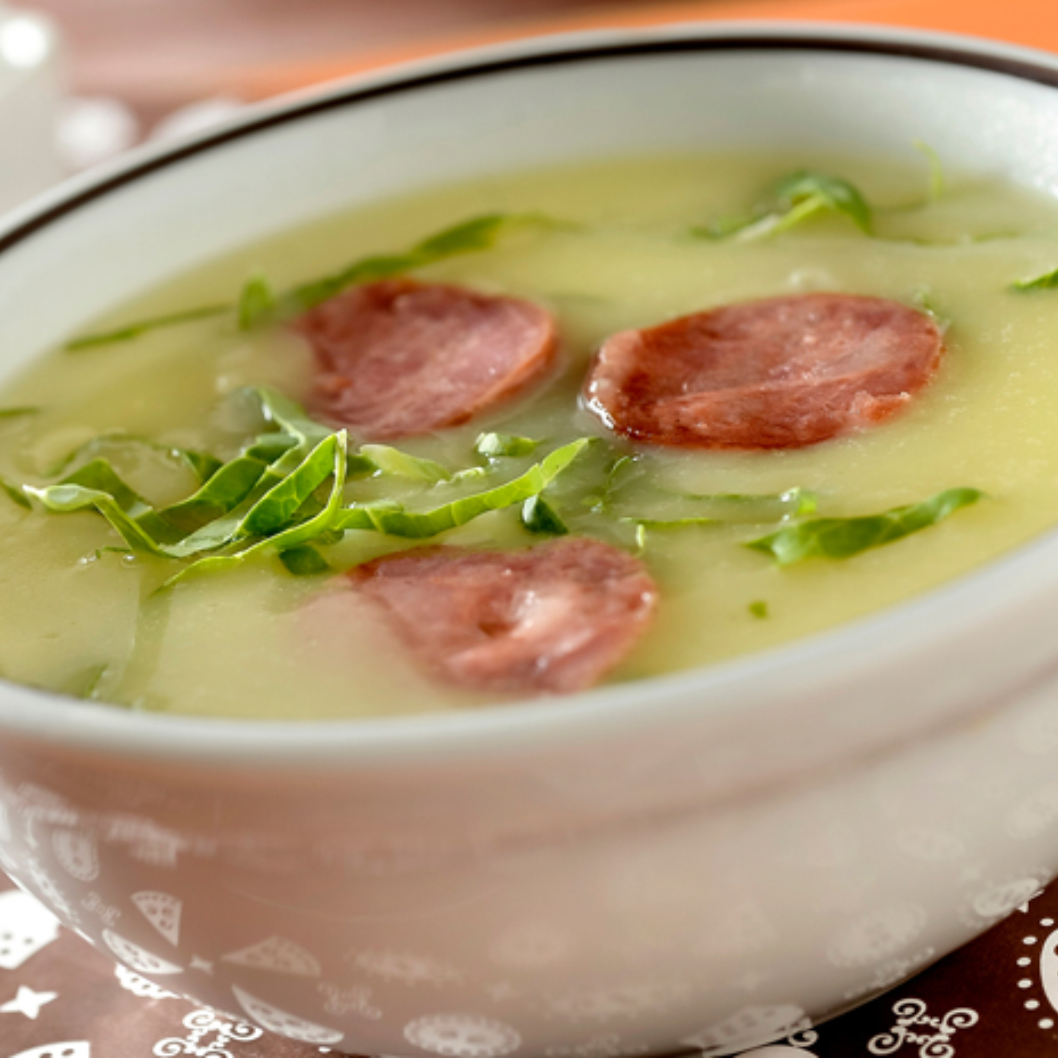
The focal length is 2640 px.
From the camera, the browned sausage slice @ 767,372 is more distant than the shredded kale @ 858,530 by 0.03 meters.
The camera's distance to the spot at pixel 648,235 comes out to 0.29 meters.
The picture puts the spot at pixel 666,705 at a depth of 0.19 meters.
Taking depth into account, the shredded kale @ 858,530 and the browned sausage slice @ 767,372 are 0.04 meters apart.
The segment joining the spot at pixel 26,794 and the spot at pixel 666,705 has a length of 0.05 meters.
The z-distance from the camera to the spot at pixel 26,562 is 0.25 meters.
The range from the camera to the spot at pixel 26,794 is 0.20 meters.
